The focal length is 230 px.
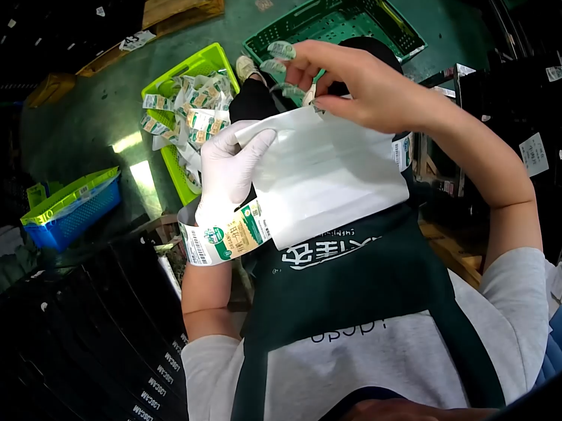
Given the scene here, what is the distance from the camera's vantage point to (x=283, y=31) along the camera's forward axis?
72.4 cm

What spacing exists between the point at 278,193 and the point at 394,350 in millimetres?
231

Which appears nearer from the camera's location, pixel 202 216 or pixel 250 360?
pixel 250 360

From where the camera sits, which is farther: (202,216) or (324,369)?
(202,216)

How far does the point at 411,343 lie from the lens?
0.157m

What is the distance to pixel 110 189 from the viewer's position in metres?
0.996

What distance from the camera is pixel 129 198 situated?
1.115m

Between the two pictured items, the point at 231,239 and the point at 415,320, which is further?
the point at 231,239

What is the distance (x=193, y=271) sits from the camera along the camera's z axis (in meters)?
0.311

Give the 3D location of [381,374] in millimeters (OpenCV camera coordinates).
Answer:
(89, 145, 151)

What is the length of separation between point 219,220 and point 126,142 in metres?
1.147

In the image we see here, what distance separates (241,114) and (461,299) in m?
0.570

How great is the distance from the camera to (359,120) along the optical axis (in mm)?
181

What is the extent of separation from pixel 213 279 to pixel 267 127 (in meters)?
0.222

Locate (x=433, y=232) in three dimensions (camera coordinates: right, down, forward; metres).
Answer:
(0.643, 0.091, 0.822)

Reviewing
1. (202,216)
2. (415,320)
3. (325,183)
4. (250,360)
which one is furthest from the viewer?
(325,183)

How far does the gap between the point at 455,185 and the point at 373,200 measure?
0.467 metres

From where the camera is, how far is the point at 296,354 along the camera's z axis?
0.199m

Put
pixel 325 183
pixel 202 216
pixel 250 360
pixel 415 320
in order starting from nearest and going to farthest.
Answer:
pixel 415 320, pixel 250 360, pixel 202 216, pixel 325 183

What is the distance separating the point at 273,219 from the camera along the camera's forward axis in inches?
12.25

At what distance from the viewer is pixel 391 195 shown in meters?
0.303

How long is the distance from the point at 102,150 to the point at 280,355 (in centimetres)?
146.6

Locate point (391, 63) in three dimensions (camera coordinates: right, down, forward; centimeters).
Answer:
(18.6, -24.8, 29.7)
